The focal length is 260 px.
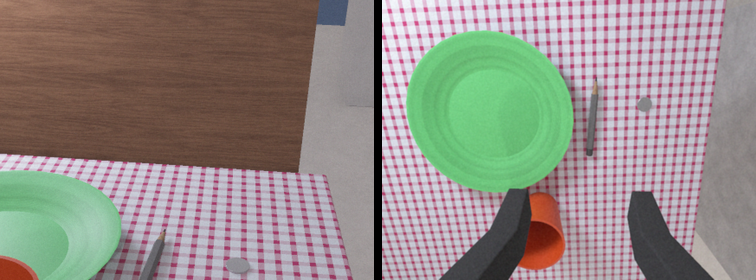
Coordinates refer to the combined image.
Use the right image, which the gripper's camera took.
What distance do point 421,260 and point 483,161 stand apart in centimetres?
23.5

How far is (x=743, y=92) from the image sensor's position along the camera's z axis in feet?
2.61

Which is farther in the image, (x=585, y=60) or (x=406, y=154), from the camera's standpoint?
(x=406, y=154)

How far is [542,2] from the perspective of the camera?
1.093ft

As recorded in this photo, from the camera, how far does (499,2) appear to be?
0.33 meters

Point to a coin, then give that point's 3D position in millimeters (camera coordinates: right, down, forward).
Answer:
[644,104], at (110, -51, 375)

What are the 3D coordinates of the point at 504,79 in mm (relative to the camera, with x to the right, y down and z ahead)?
(-90, -84, 359)

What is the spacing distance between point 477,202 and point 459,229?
0.06 metres

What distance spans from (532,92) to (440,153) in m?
0.16

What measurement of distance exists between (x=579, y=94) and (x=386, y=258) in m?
0.45

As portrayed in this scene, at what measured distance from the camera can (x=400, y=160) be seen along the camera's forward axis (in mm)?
399

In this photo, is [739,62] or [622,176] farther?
[739,62]

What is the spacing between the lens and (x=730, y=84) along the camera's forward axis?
0.86 meters

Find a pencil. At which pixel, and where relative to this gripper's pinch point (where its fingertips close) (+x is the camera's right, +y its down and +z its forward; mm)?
(592, 119), offset (30, -53, 279)

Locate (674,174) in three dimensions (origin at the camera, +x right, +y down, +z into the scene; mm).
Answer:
(169, 56, 414)

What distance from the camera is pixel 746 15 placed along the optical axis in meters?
0.77

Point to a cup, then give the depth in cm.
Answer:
[543, 234], 40.8 cm

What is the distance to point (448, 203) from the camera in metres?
0.42

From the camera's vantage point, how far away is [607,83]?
36.7 centimetres

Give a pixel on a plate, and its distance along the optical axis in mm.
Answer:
(489, 110), 373 mm

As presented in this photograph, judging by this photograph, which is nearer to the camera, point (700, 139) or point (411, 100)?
point (411, 100)
